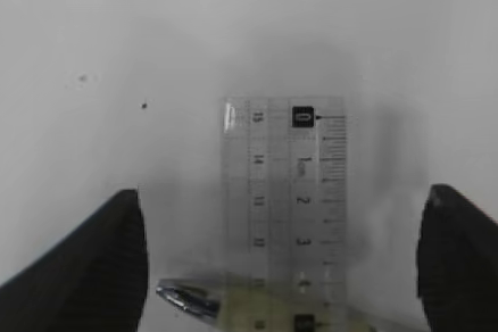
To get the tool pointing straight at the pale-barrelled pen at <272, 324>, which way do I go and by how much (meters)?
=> 0.002 to the left, then 0.037 down
